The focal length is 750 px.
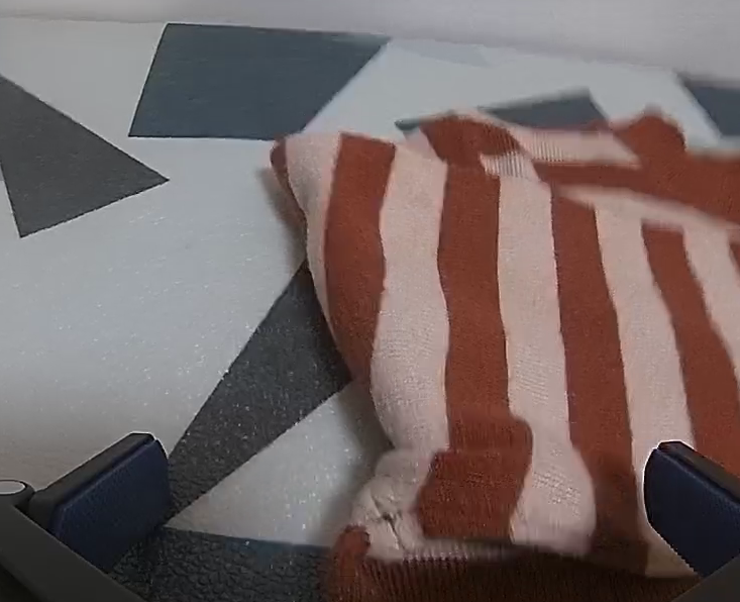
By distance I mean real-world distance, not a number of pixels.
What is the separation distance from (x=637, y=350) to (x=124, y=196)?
6.16 inches

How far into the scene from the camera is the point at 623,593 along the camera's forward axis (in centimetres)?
13.7

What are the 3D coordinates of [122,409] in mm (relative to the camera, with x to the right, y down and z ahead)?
(-56, 25, 164)

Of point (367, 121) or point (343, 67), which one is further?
point (343, 67)

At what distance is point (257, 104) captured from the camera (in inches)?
10.85

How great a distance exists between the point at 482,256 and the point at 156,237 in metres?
0.092

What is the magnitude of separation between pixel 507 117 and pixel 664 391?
15.2 centimetres

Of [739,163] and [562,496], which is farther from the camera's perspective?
[739,163]

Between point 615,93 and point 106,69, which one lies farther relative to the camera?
point 615,93

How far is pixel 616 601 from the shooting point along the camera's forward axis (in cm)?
13.6

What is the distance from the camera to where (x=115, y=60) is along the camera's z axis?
0.294 metres

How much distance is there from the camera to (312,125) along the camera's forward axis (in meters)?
0.266

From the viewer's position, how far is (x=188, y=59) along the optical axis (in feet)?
0.981

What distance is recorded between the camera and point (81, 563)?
0.080m

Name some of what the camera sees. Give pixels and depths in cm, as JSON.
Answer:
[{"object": "striped sweater", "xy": [606, 307], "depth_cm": 19.5}]

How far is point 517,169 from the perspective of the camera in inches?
9.37

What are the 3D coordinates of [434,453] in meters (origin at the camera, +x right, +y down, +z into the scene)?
(0.012, 0.029, 0.141)

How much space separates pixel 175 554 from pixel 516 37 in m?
0.310
